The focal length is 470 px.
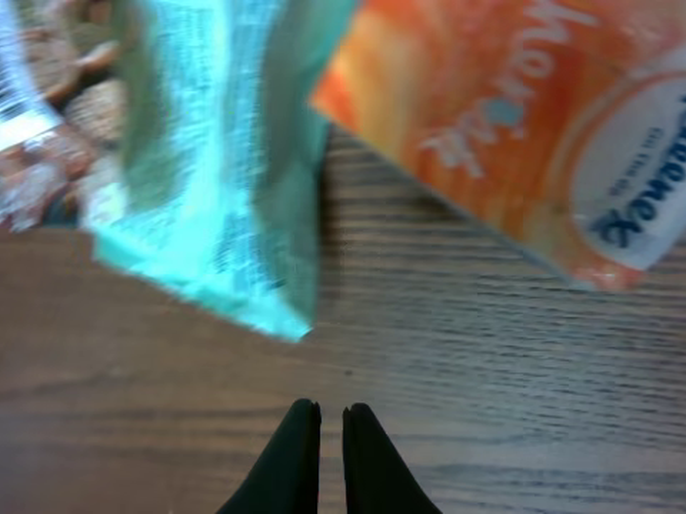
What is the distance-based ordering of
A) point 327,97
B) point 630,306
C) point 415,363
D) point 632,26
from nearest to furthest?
point 632,26 < point 327,97 < point 630,306 < point 415,363

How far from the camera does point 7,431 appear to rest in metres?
0.251

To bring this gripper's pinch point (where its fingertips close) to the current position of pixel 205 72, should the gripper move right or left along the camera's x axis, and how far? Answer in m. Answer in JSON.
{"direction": "left", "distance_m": 0.028}

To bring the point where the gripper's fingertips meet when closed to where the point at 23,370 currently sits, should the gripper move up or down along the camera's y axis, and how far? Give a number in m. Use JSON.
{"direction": "down", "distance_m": 0.021}

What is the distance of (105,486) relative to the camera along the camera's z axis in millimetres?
237

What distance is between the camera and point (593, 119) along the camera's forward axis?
0.266 feet

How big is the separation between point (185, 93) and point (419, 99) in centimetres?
5.3

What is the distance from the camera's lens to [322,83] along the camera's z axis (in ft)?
0.319

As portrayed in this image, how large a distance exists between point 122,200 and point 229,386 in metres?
0.089

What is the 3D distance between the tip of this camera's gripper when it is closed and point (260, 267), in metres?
0.041

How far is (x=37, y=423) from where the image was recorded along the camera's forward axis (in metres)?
0.237

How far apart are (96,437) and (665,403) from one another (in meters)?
0.233

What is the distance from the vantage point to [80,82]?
4.13 inches

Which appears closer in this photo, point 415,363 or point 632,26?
point 632,26

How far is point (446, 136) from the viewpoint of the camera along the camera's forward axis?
9.1cm

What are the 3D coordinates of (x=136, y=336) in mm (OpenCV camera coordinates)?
(-83, 32, 185)

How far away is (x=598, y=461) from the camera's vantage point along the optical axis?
0.447ft

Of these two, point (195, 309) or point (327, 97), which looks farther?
point (195, 309)

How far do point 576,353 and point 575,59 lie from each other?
0.080 metres

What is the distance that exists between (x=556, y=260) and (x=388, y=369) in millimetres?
72

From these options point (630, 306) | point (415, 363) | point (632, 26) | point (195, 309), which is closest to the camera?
point (632, 26)

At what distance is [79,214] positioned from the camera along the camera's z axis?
0.125m

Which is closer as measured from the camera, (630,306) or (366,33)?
(366,33)

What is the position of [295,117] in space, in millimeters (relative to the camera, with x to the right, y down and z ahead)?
(-11, -32, 107)

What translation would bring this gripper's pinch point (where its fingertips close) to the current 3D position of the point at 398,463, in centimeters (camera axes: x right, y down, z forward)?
(1.0, -0.5, -2.8)

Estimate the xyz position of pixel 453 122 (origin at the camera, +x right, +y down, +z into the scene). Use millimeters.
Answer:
(21, -26, 89)

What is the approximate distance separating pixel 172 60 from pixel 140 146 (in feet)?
0.072
